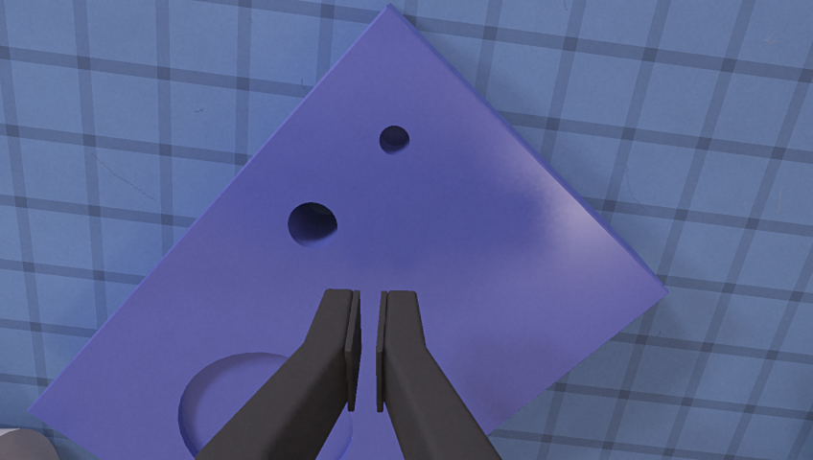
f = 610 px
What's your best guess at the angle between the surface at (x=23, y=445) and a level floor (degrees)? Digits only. 90
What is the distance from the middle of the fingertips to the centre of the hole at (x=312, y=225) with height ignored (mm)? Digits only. 21
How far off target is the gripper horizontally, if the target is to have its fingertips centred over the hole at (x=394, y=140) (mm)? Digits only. 35
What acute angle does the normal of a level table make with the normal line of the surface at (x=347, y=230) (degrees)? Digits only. 0
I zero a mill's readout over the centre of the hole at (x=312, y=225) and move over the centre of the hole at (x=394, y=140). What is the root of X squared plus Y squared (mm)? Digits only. 29
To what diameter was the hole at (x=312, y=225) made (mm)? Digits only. 12
